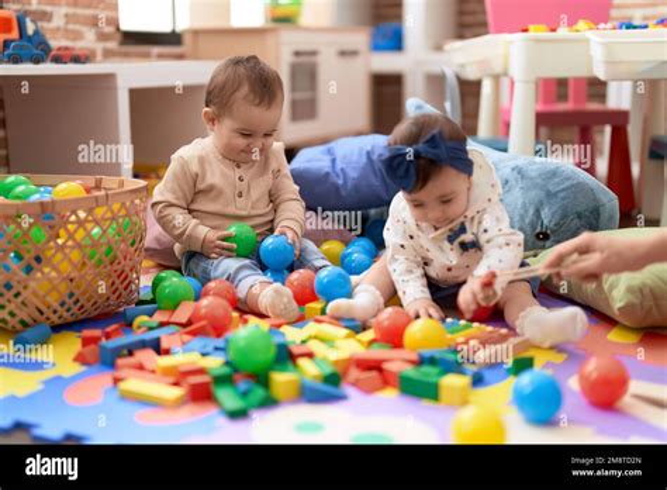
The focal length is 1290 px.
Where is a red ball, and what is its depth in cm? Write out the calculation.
Location: (602, 380)
Edges: (590, 358), (615, 403)
Size in pixels = √((615 − 590)² + (403 − 358)²) = 51 px
Real size ≈ 6.6 cm
Depth = focal length × real size / size in pixels = 1290 × 6.6 / 51 = 166.9 cm
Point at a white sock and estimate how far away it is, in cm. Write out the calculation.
Location: (552, 325)
Edges: (517, 325), (587, 324)
Size in pixels = √((587 − 517)² + (325 − 324)²) = 70 px
Real size ≈ 10.1 cm
Depth = focal length × real size / size in pixels = 1290 × 10.1 / 70 = 186.1 cm
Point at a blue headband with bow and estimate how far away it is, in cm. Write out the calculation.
Location: (424, 149)
Edges: (383, 168), (466, 149)
Size in pixels = √((466 − 383)² + (168 − 149)²) = 85 px
Real size ≈ 12.2 cm
Depth = focal length × real size / size in pixels = 1290 × 12.2 / 85 = 185.2 cm
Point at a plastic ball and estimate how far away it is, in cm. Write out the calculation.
Location: (536, 396)
Edges: (528, 369), (546, 423)
Size in pixels = √((546 − 528)² + (423 − 369)²) = 57 px
Real size ≈ 7.0 cm
Depth = focal length × real size / size in pixels = 1290 × 7.0 / 57 = 158.4 cm
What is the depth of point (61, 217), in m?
1.929
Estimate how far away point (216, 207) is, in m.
2.258
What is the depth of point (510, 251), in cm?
191.6
